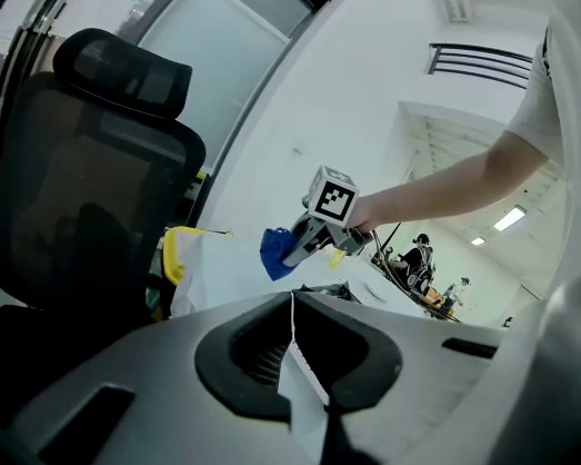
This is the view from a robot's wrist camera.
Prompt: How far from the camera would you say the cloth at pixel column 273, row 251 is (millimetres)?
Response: 332 mm.

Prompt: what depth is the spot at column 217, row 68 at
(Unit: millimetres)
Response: 772 mm.

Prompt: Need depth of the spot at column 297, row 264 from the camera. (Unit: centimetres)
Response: 33 cm.

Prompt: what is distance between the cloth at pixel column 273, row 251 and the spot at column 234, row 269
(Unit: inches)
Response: 7 in.

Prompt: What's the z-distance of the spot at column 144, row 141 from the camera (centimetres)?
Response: 26 cm.

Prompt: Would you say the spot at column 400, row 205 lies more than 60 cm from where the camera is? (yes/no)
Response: No.

